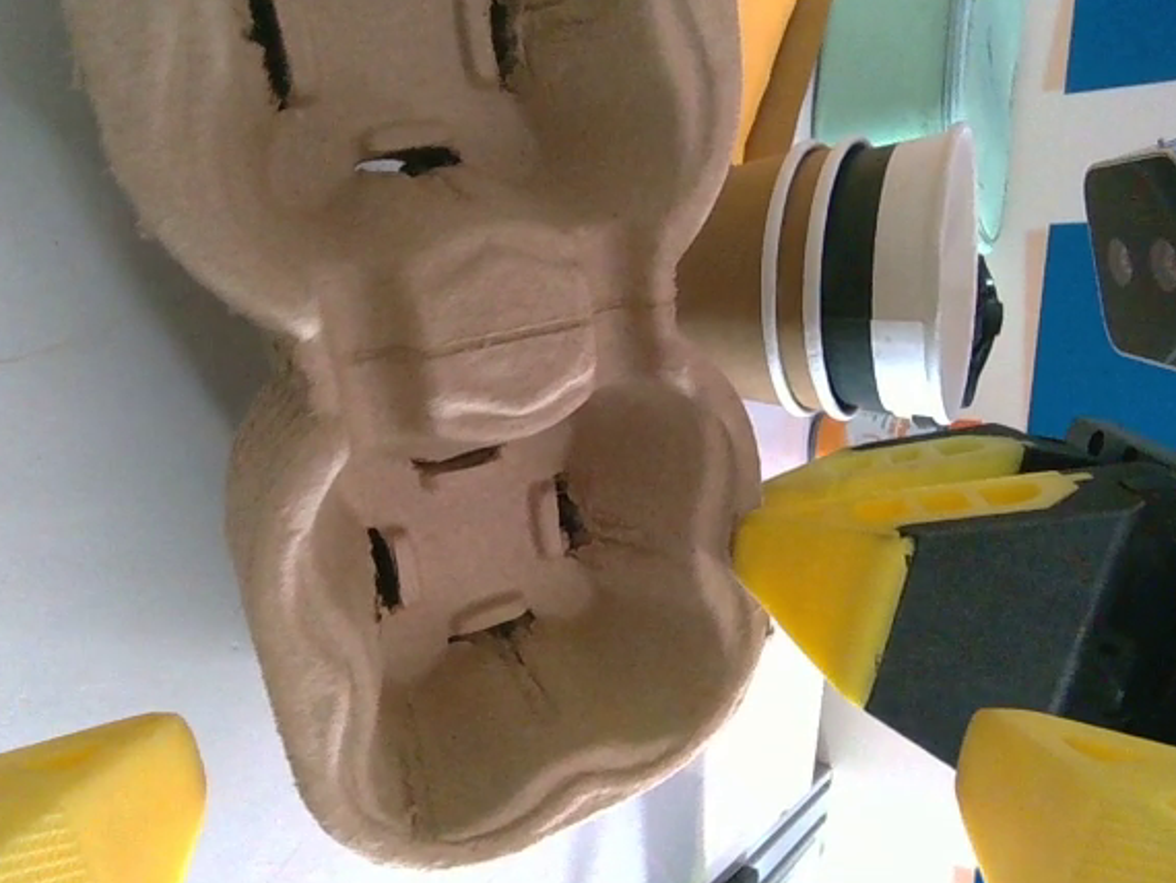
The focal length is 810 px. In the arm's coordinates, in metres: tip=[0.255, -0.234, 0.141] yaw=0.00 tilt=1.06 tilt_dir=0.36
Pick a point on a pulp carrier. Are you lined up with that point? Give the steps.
Pulp carrier: pixel (502, 580)
Where the gripper would land, going straight down: (311, 677)
Offset right in the picture ~ 0.056 m
Offset up in the picture ~ -0.001 m
Picture right, in the arm's axes = (cos(yaw), sin(yaw)) = (cos(0.00), sin(0.00)) = (1.000, 0.000)
Picture up, in the arm's axes = (-sin(yaw), cos(yaw)) = (0.000, 1.000)
Move = offset right * picture right + offset up * picture up = 0.056 * (1.000, 0.000) + (-0.001) * (0.000, 1.000) = (0.056, -0.001) m
Goal = tip + move = (0.255, -0.234) + (0.056, -0.001) = (0.311, -0.235) m
Length of the move = sqrt(0.056**2 + (-0.001)**2) = 0.056 m
Lined up (within 0.02 m)? 0.056 >= 0.02, so no
